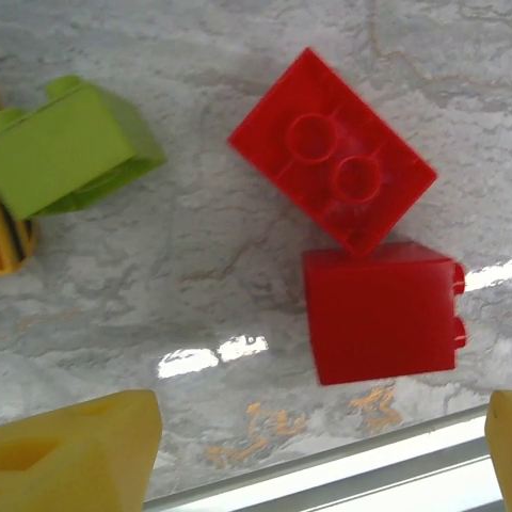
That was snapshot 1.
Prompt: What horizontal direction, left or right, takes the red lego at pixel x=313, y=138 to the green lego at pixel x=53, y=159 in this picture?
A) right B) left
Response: B) left

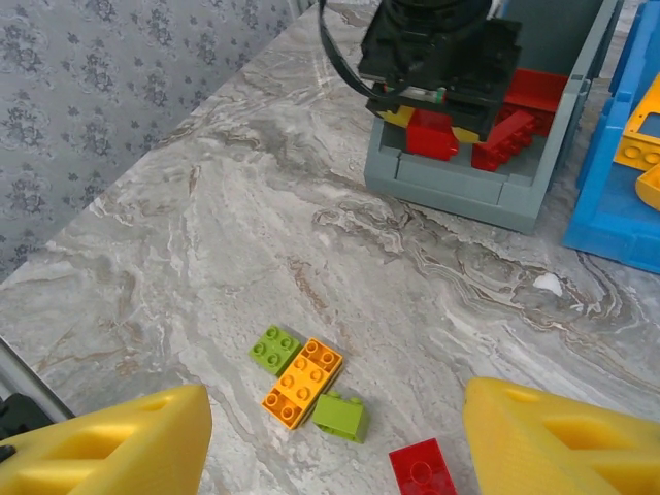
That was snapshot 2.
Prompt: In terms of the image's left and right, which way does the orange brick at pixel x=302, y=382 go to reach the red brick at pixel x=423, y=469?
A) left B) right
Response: B) right

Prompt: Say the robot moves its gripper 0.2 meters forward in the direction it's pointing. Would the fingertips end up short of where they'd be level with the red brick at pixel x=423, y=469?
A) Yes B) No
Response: B) No

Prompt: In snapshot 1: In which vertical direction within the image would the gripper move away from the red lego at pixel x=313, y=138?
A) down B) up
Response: A) down

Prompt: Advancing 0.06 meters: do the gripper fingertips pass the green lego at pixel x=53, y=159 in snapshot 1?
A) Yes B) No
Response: A) Yes

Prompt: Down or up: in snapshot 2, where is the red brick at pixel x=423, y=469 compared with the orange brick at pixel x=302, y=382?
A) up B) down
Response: B) down

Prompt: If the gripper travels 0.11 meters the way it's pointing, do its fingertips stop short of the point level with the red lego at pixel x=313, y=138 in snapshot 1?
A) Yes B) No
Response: B) No

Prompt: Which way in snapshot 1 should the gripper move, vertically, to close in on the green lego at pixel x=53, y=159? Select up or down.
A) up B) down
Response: A) up

